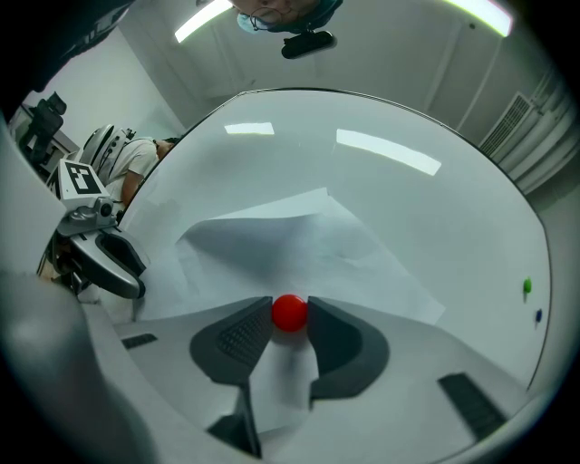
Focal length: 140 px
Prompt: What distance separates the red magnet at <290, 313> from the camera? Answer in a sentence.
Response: The depth is 4.2 inches.

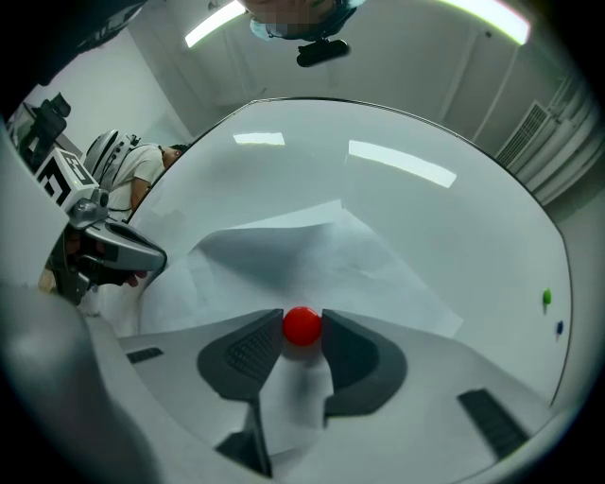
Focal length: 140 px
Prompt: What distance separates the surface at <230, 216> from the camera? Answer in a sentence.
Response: The depth is 6.1 inches.

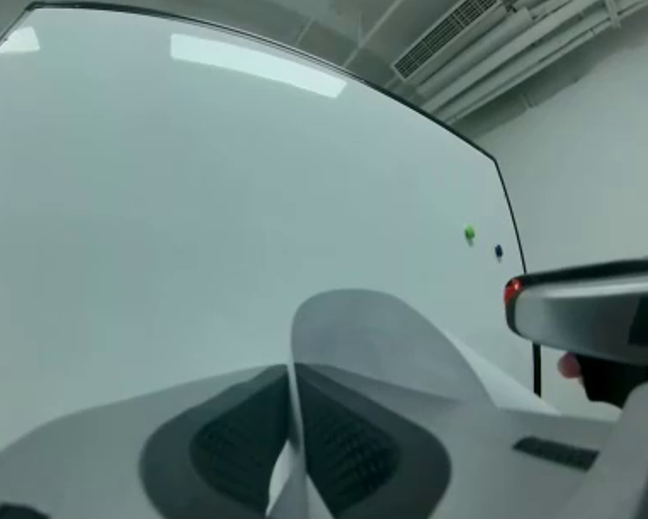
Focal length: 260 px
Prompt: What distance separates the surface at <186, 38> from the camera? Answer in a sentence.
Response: The depth is 10.2 inches.

